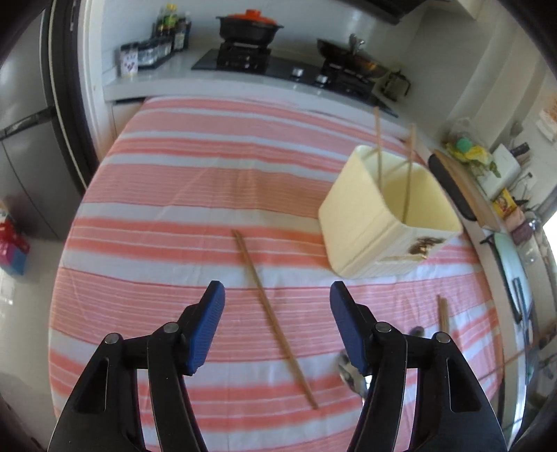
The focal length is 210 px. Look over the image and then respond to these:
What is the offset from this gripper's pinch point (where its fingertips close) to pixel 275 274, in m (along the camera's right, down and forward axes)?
(-0.001, 0.017, 0.116)

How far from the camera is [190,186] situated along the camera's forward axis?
0.29 m

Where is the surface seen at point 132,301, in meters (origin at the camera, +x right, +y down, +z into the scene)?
(-0.154, 0.076, 0.183)

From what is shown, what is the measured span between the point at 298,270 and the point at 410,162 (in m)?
0.23

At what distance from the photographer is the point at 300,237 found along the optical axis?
0.934ft

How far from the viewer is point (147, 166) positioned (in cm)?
28.7

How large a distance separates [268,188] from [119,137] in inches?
12.87

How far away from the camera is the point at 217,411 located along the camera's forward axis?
0.15 meters

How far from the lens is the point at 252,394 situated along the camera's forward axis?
6.54 inches

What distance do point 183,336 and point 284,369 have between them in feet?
0.54

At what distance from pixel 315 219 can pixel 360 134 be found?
0.40 metres

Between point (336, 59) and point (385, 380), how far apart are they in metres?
0.89

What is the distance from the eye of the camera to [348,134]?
1.706ft

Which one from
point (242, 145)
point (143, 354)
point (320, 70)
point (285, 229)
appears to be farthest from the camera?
point (320, 70)

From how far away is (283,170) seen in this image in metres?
0.35

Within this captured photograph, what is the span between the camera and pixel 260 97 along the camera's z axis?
0.49 m

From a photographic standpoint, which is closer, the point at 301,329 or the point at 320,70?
the point at 301,329

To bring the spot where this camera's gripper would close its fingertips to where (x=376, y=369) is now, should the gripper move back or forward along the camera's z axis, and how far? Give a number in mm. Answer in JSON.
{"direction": "back", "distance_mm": 76}

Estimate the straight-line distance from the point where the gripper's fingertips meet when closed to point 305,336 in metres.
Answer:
0.12

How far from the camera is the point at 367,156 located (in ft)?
0.80

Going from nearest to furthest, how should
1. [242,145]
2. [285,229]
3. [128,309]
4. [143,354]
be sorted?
[143,354] → [128,309] → [285,229] → [242,145]

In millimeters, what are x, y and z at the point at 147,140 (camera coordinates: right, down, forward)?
(-238, -166, 321)

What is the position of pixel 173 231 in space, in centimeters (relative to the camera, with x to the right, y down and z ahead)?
(-12.5, 0.2, 24.2)

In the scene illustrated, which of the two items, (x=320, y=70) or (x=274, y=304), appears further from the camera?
(x=320, y=70)

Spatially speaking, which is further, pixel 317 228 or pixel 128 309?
pixel 317 228

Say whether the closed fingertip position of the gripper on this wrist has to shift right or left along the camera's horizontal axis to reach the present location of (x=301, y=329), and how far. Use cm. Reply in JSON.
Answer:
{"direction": "right", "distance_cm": 2.7}

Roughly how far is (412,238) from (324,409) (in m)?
0.21
